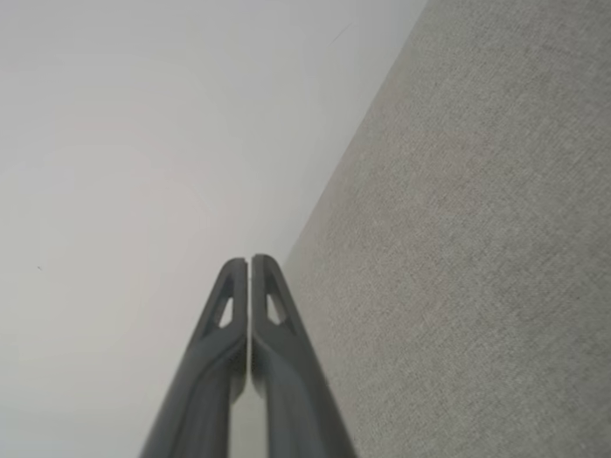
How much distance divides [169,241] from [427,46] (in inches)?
18.30

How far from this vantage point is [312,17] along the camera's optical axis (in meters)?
0.534

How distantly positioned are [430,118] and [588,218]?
5.26 inches

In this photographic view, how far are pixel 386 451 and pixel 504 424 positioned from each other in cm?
8.0

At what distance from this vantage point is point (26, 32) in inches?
18.77

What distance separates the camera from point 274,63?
1.842 feet

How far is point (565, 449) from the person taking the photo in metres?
0.171

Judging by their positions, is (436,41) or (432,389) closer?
(432,389)

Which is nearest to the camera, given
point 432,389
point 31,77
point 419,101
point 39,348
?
point 432,389

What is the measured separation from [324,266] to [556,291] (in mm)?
212

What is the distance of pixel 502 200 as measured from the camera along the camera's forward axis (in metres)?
0.220

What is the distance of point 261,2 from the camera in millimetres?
513

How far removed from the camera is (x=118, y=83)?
53.8 cm

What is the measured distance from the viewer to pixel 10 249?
1.981ft

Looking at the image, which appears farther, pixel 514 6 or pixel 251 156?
pixel 251 156

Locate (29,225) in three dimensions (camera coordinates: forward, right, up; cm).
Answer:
(59.2, -41.1, 0.2)

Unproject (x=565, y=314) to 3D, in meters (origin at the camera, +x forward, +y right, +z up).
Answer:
(0.181, 0.098, -0.032)

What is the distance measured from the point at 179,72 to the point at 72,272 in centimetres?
34.6

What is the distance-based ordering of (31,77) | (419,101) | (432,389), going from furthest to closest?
(31,77), (419,101), (432,389)

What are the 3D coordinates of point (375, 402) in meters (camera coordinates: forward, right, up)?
(0.268, 0.039, -0.101)

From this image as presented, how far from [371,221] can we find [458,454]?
0.524ft

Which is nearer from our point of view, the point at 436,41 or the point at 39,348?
the point at 436,41

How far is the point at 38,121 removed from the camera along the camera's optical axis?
541mm
